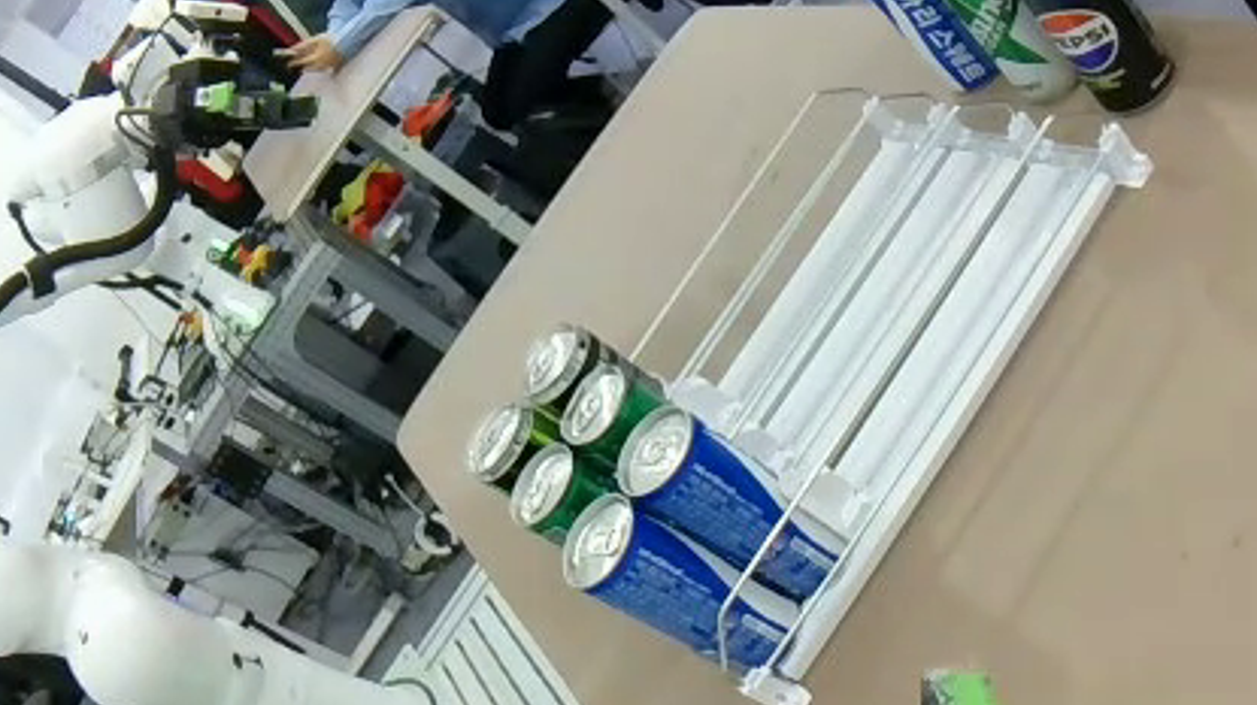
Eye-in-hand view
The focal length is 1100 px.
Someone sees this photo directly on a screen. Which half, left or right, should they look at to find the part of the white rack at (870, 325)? Right
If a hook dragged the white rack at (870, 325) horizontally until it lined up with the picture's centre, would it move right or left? Left
